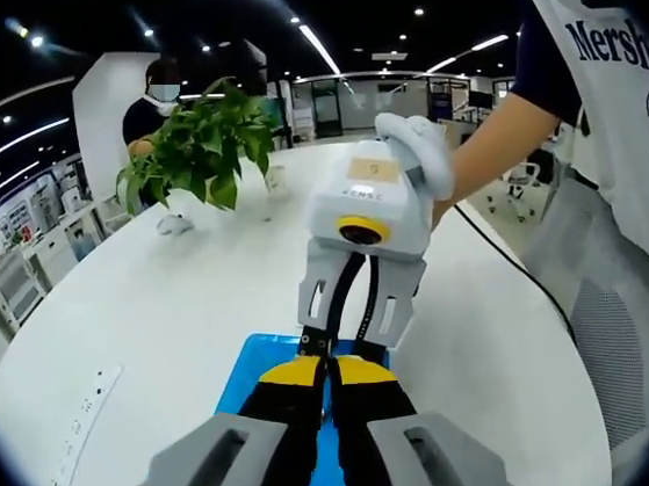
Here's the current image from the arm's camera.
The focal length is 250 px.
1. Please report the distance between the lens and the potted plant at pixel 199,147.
39.5 centimeters
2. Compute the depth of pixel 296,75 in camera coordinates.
526.1 centimeters
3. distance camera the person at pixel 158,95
94.8 centimeters
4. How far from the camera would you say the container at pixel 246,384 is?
17.6 centimeters
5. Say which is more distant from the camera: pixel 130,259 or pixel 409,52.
Pixel 409,52
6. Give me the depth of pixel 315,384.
8.7 centimeters
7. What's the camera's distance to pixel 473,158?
19.6 centimeters
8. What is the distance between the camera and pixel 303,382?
8.5 centimeters
